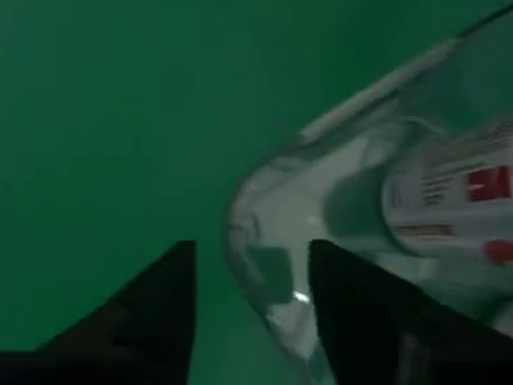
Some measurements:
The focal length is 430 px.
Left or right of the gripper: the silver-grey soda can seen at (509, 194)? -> right
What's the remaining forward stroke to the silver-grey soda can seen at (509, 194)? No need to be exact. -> Looks like 4 cm.
